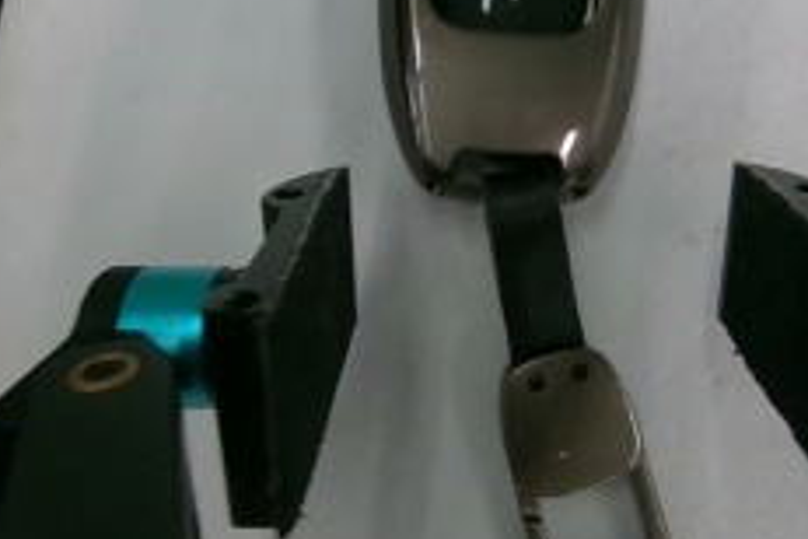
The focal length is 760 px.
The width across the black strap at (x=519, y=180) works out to 1.1 centimeters.
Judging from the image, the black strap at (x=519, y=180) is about 3.0 centimeters long.
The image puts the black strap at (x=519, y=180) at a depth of 11.5 centimeters.
